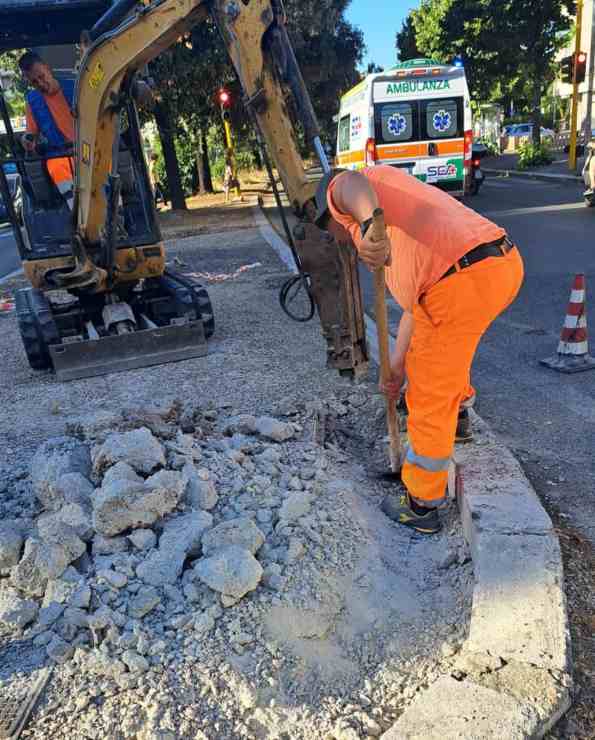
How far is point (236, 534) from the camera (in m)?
2.594
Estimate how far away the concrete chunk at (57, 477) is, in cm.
316.6
